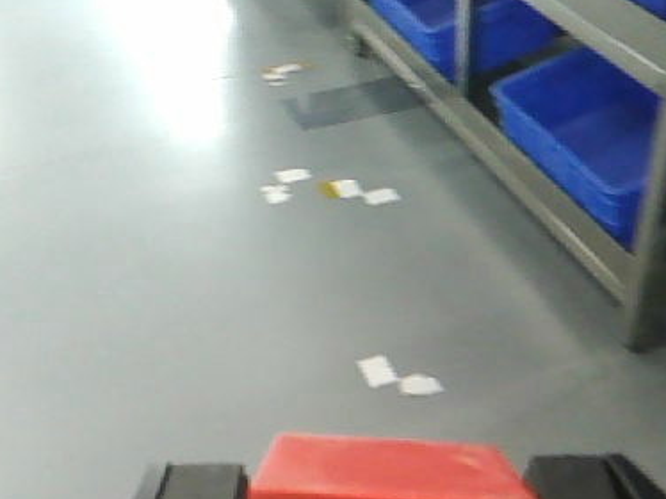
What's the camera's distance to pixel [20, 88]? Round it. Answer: 242 cm from the camera.
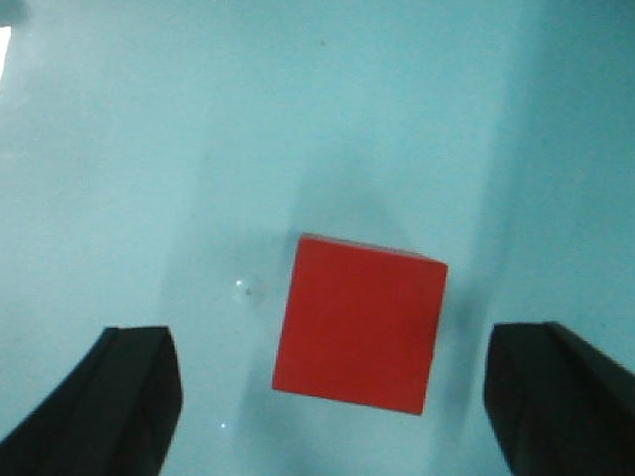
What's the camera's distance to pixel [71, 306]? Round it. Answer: 18 cm from the camera.
